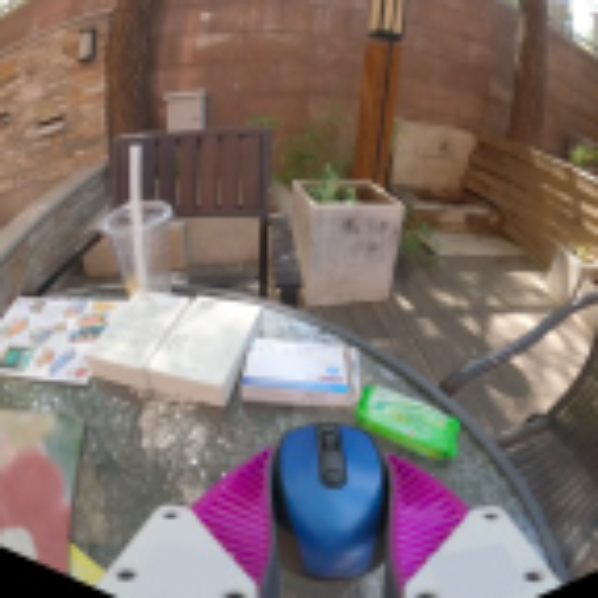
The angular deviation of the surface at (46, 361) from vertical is 89 deg.
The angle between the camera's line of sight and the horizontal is 34 deg.
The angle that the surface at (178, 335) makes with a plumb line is 89 deg.
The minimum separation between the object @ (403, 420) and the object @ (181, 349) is 0.107 m.
